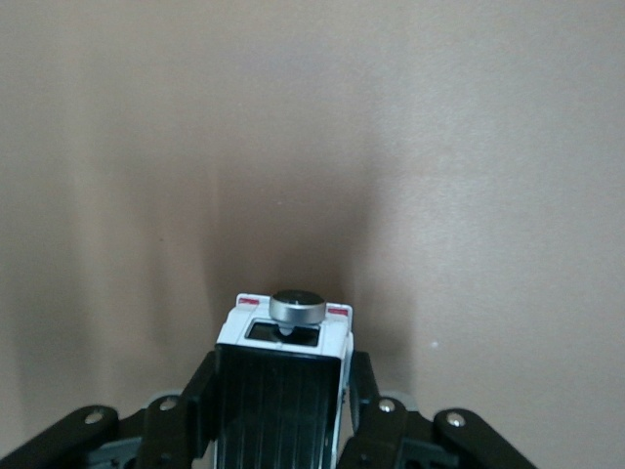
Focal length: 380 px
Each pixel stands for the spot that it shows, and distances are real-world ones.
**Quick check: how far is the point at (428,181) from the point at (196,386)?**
Roughly 12.0 centimetres in a straight line.

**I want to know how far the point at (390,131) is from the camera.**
15.9 centimetres or so.

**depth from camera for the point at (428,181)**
Roughly 16.0 centimetres.

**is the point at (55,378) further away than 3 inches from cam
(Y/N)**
Y

